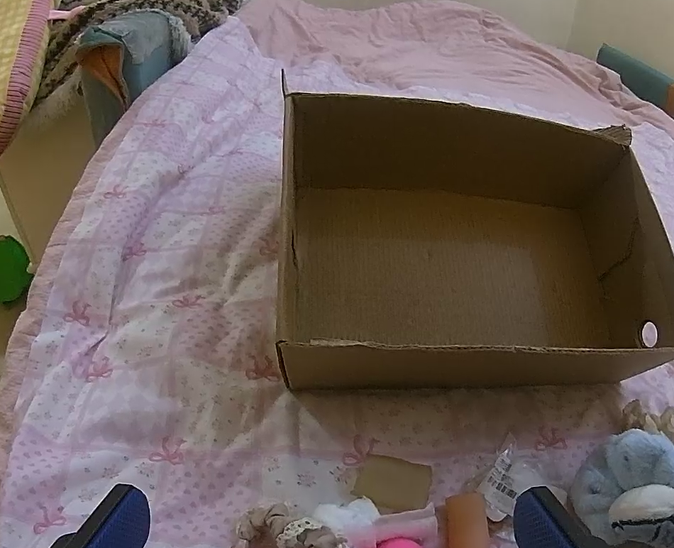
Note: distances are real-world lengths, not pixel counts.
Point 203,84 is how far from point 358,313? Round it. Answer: 46cm
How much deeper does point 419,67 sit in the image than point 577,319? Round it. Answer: 78cm
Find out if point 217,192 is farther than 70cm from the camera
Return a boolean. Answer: false
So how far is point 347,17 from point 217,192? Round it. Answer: 124cm
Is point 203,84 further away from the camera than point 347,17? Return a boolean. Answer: false
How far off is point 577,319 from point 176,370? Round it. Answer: 32cm
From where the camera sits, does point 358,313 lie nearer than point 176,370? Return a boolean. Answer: false
